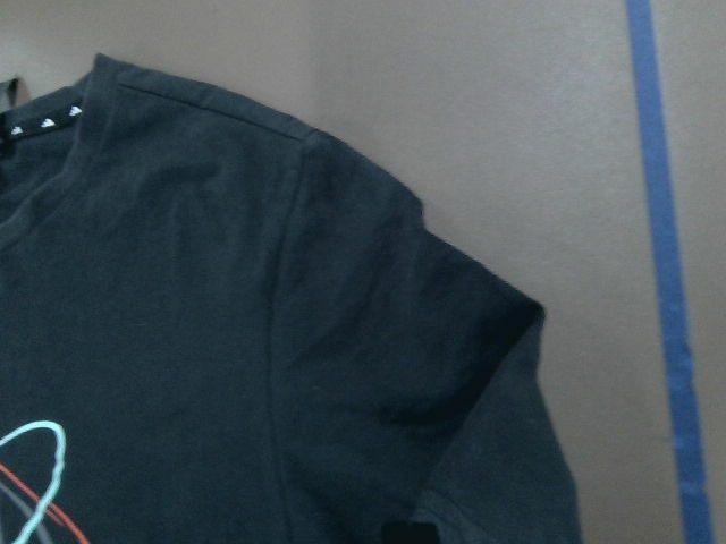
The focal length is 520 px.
Operator: What's the camera's distance to pixel <580, 482> (millimetres)? A rough figure will do. Number only.
Robot: 205
Operator: Of pixel <388, 159> and pixel <19, 241>, which one is farther from the camera?
Robot: pixel <19, 241>
Operator: Of pixel <703, 58> and pixel <128, 28>, which is a longer way from the camera?
Robot: pixel <128, 28>
Operator: What is the distance between the camera and pixel <467, 239> (millimetres)? A rough figure will do. Number only.
Robot: 234
Operator: I'm checking: pixel <102, 385> further than 400 millimeters from the camera?
Robot: no
Operator: dist pixel <19, 241> to pixel <580, 482> (millimetres)? A rough figure will do. Number only.
Robot: 311
Operator: Estimate how far pixel <128, 28> lies from pixel <388, 159> in the physical scene. (Unit: millimetres) A rough figure will do. Number only.
Robot: 187
Operator: distance pixel <703, 58> and pixel <467, 239>
(Unit: millimetres) A rough figure will do. Number only.
Robot: 124
